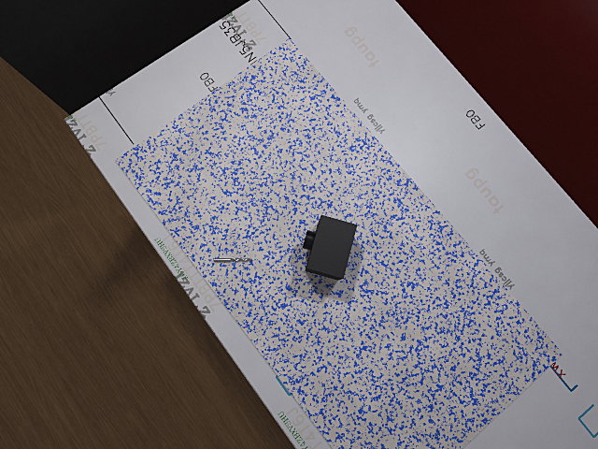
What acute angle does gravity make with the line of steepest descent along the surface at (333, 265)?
90 deg
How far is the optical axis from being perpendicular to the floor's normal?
80 deg
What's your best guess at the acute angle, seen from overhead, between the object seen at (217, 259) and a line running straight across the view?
1 deg
